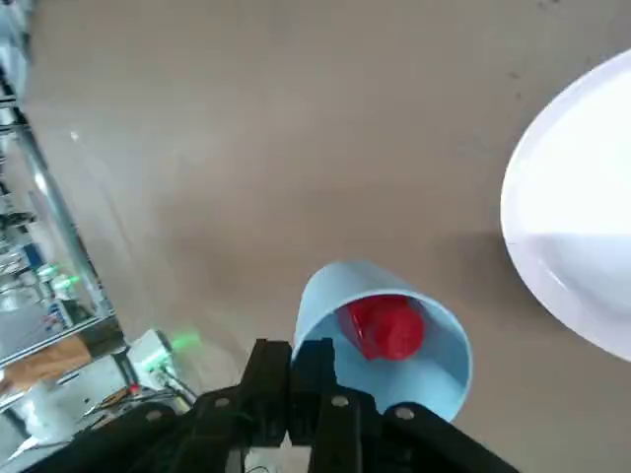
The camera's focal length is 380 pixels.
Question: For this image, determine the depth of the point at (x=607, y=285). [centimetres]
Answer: 23.0 cm

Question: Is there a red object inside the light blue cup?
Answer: Yes, there is.

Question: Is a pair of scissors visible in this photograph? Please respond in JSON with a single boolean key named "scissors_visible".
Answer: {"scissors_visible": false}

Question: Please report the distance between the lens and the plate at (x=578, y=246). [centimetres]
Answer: 23.3 cm

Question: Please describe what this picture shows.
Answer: A black gripper is positioned at a light blue cup holding a red object on a brownish surface, with part of a round white dish on the right and metal framing and equipment on the left.

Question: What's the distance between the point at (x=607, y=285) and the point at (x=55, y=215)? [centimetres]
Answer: 257.7 cm

